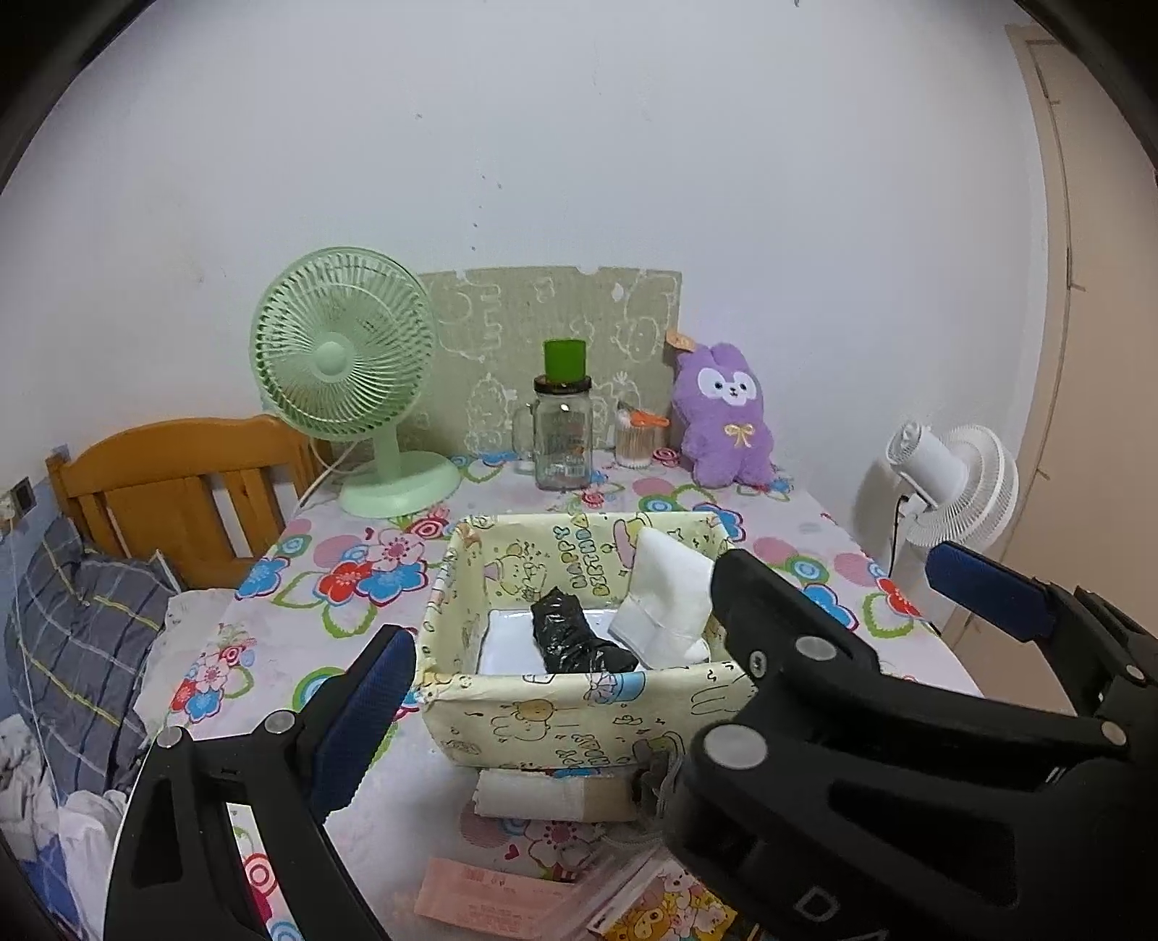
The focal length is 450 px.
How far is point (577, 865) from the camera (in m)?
0.188
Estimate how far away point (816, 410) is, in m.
0.714
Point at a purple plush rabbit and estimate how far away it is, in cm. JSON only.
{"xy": [724, 428], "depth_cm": 56.8}
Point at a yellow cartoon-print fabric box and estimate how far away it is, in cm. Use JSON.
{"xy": [579, 712], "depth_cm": 20.7}
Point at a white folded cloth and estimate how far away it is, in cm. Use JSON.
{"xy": [666, 604], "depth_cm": 29.5}
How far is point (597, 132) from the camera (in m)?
0.466
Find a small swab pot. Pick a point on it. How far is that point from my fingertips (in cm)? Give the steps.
Where the fingertips would meet: pixel (583, 622), depth ≈ 13.1 cm
Small swab pot: pixel (637, 438), depth ≈ 61.3 cm
Ahead = object depth - fingertip depth = 61.3 - 13.1 = 48.2 cm
Right of the fingertips ≈ 7.6 cm
Down from the fingertips ≈ -12.9 cm
Total distance = √(ahead² + right² + down²) = √(48.2² + 7.6² + (-12.9)²) = 50.5 cm
